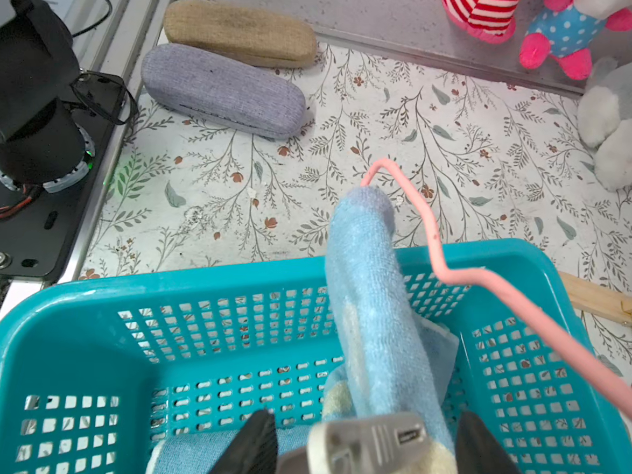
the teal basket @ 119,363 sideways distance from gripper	Left 7 inches.
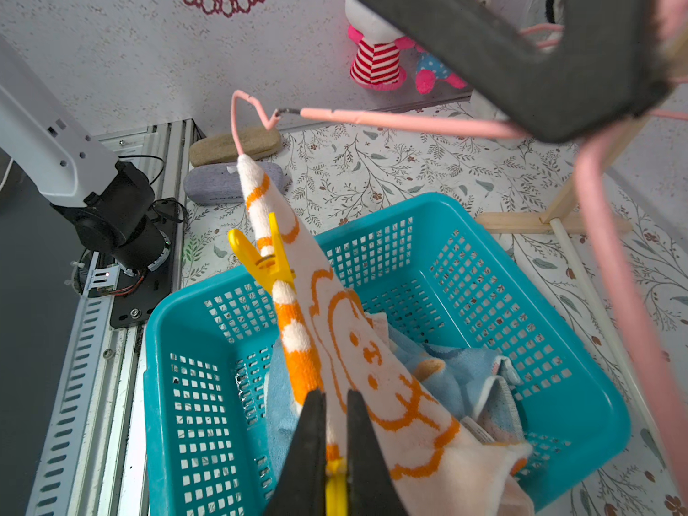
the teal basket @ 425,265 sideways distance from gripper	Right 5 inches.
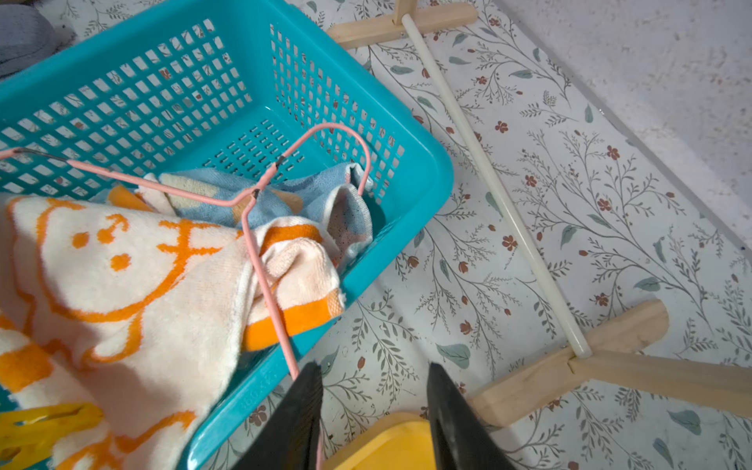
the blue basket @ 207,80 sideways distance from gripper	Left 6 inches.
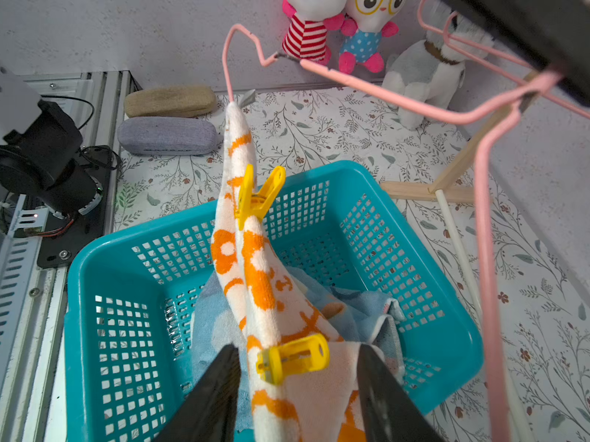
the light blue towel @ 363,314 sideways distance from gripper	Right 3 inches.
